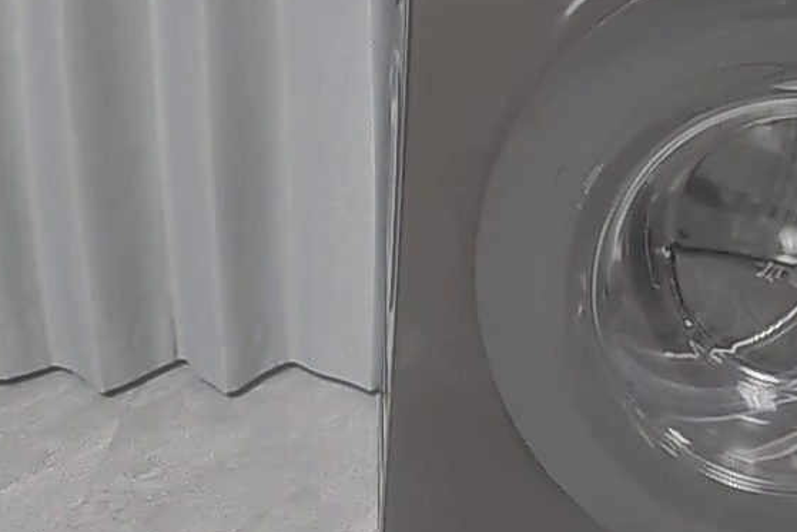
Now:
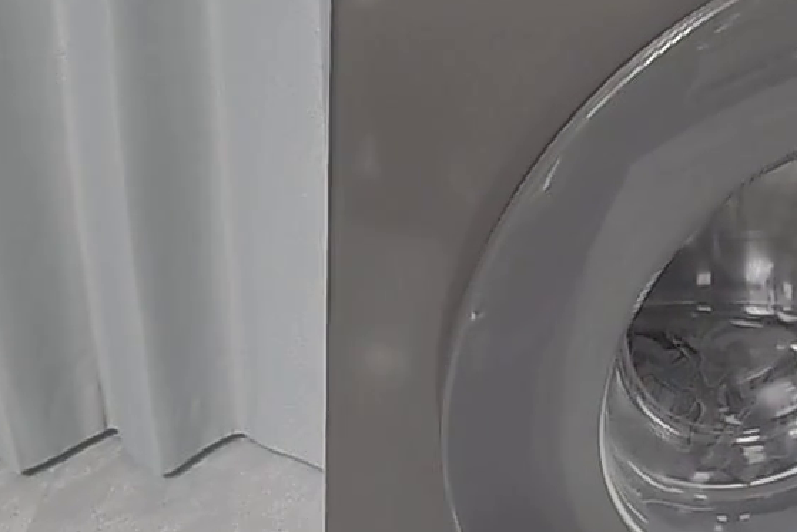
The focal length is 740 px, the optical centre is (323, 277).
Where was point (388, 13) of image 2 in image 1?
[444, 0]
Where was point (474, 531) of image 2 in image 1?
[498, 349]
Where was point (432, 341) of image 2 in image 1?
[469, 214]
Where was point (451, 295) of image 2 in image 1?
[482, 182]
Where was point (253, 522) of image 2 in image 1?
[306, 430]
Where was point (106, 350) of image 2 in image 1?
[183, 286]
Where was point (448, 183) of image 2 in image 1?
[480, 107]
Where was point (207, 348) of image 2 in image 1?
[269, 285]
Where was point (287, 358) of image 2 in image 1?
[336, 292]
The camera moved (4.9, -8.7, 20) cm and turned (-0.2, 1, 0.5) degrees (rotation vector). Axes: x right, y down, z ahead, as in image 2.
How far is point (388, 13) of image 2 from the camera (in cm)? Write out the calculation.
Match in image 1: (444, 0)
Lens distortion: too large to triangulate
Depth ≈ 32.0 cm
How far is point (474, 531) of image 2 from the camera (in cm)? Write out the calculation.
Match in image 1: (498, 349)
Lens distortion: too large to triangulate
Depth ≈ 40.0 cm
